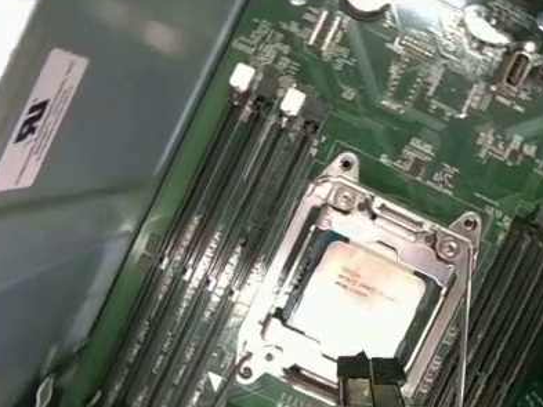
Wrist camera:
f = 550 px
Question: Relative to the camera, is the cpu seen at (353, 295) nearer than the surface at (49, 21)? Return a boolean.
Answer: False

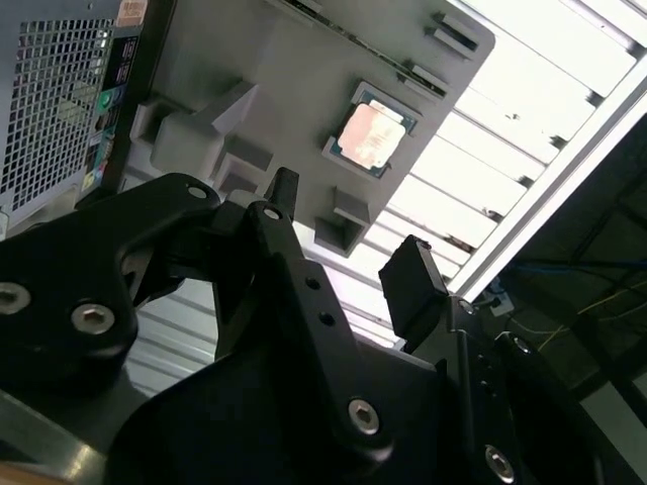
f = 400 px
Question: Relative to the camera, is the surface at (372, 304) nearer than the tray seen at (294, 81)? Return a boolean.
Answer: False

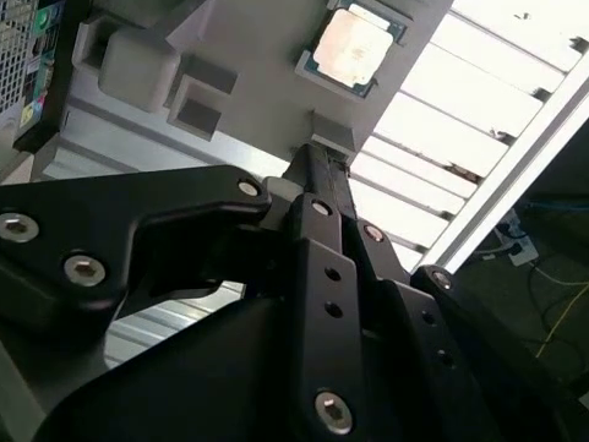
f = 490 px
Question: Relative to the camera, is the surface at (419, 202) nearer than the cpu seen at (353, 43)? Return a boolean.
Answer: False

